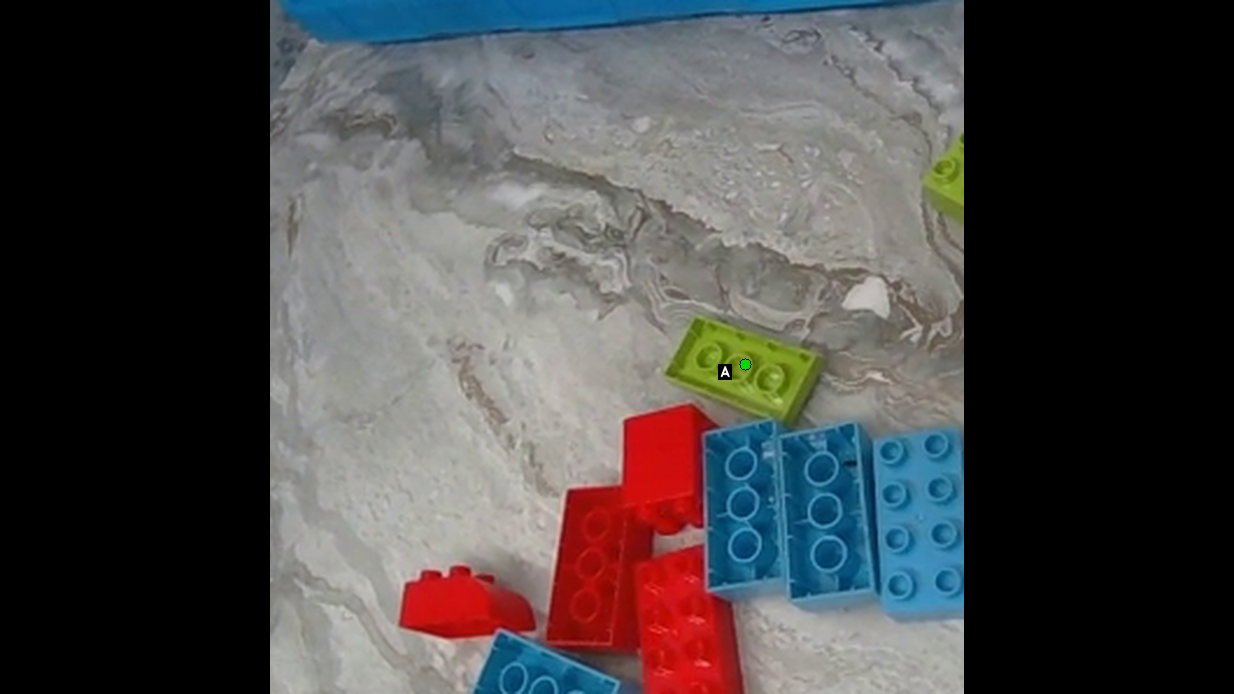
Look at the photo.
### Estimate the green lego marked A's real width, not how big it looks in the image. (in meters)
0.032 m.

